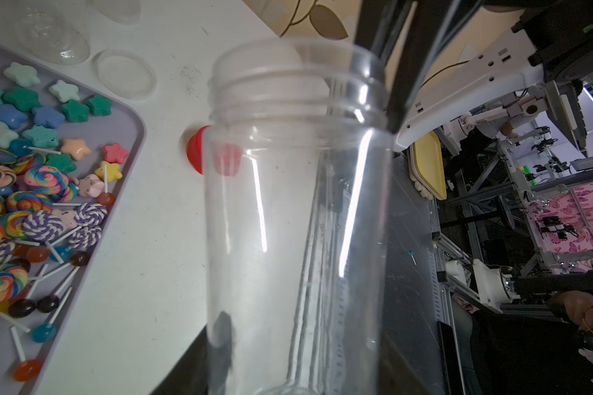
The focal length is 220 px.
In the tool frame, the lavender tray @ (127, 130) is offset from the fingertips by 0.209 m left, 0.031 m up and 0.225 m forward.
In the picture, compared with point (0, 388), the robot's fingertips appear higher.
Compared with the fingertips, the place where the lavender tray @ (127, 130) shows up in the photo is higher.
